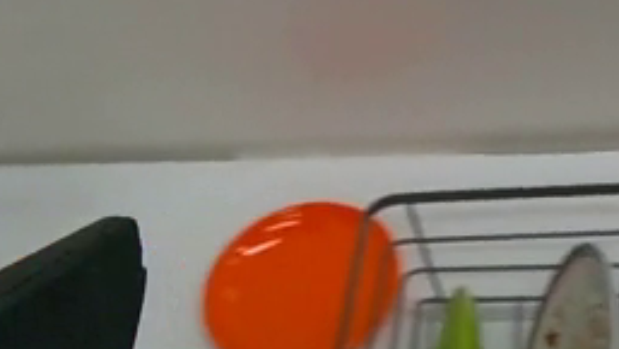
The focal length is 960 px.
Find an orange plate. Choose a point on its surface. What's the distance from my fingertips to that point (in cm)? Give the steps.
Where the fingertips would meet: at (417, 231), depth ≈ 14.9 cm
Orange plate: at (278, 282), depth ≈ 71.9 cm
Forward = object depth − fingertip depth = 71.9 − 14.9 = 57.0 cm
Right of the fingertips ≈ -12.5 cm
Down from the fingertips ≈ 11.3 cm
Straight-line distance = √(forward² + right² + down²) = √(57.0² + (-12.5)² + 11.3²) = 59.4 cm
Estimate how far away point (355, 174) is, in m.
0.795
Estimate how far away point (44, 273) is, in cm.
11.5
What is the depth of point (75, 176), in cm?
84.7
